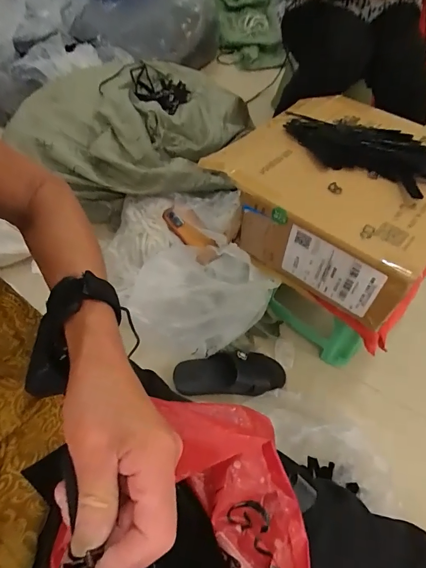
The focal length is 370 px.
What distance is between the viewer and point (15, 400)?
31.3cm

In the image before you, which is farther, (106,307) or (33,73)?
(33,73)

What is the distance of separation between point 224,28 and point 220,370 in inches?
62.35

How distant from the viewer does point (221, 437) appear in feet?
1.075

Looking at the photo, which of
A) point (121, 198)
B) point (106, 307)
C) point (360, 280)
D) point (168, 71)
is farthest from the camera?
point (168, 71)

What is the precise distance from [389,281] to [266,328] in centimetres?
34.1

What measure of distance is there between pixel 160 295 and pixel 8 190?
40.5cm

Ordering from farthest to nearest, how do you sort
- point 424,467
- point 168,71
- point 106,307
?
point 168,71 > point 424,467 > point 106,307

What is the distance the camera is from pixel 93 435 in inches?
7.47

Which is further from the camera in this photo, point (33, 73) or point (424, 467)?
point (33, 73)

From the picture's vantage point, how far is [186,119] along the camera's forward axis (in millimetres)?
1037

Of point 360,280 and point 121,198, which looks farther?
point 121,198

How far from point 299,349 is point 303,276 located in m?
0.261

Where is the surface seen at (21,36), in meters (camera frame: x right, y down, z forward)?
(-0.726, -0.937, 1.402)

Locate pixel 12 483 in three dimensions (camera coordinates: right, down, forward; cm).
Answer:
(-16.1, 16.0, 29.6)

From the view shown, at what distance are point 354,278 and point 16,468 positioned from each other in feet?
1.519

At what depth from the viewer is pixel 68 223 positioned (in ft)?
1.003

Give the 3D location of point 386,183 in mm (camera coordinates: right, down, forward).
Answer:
(272, -158, 581)

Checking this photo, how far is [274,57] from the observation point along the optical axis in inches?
56.53

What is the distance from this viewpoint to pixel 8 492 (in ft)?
0.962

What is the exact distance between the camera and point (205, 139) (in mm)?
1022

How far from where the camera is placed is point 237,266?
31.06 inches

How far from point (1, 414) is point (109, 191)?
733 millimetres
